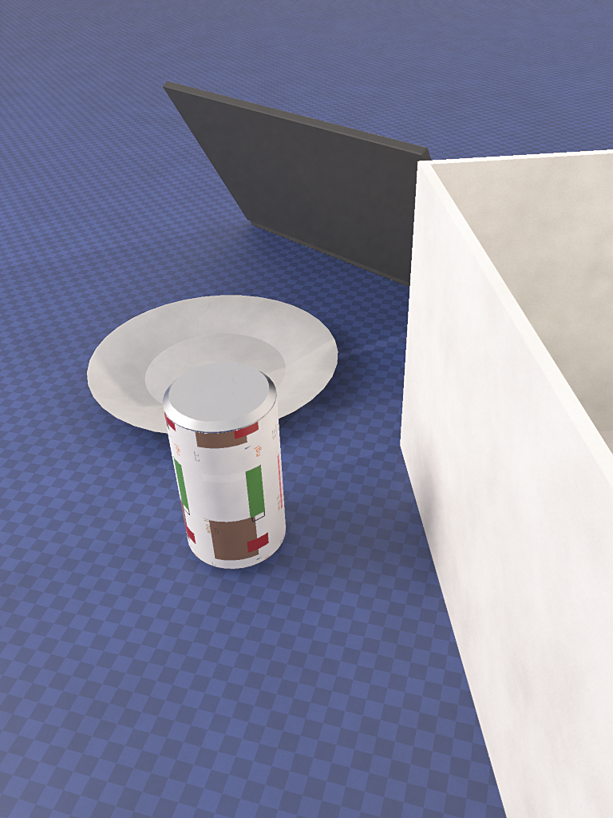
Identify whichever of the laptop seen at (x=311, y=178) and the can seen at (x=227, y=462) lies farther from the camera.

The laptop.

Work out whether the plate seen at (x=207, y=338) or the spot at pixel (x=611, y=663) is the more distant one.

The plate seen at (x=207, y=338).

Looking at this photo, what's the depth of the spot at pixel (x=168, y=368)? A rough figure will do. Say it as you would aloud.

Twenty-six inches.

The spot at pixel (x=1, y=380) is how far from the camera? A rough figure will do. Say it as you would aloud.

Twenty-six inches.

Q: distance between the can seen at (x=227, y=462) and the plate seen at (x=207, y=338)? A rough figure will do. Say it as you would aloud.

Twelve inches.

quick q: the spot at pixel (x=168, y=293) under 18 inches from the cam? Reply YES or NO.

NO.

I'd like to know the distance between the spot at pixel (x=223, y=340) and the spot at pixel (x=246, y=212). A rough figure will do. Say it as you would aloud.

Ten inches.

